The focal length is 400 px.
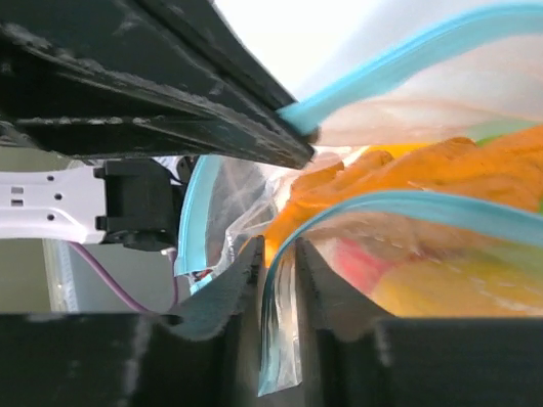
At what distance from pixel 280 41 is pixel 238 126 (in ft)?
1.220

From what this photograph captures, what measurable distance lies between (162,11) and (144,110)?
0.031m

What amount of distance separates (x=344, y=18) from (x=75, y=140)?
0.340m

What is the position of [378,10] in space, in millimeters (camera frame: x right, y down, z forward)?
(99, -178, 364)

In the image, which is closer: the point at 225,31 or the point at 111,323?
the point at 111,323

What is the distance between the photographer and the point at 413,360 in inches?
1.26

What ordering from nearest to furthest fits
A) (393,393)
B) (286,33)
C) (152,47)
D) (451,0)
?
(393,393), (152,47), (451,0), (286,33)

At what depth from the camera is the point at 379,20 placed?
0.362 m

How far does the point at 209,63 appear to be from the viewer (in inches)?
3.98

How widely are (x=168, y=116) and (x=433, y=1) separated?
306 millimetres

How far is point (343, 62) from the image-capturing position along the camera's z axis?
1.270ft

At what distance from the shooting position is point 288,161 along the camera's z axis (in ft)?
0.449

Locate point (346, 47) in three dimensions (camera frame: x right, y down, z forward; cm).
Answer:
(7.4, -15.2, 38.5)

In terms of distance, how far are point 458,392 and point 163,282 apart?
583 millimetres

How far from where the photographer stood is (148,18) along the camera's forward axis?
3.37 inches

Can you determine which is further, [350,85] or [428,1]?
[428,1]

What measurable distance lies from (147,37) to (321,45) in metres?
0.357

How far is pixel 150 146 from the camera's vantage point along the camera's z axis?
133mm

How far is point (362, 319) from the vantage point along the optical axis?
0.247ft

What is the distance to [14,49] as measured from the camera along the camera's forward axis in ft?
0.290

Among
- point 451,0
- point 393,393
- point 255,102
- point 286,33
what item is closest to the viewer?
point 393,393

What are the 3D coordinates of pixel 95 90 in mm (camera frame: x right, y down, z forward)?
(-46, -30, 106)

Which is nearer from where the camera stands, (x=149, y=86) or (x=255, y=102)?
(x=149, y=86)
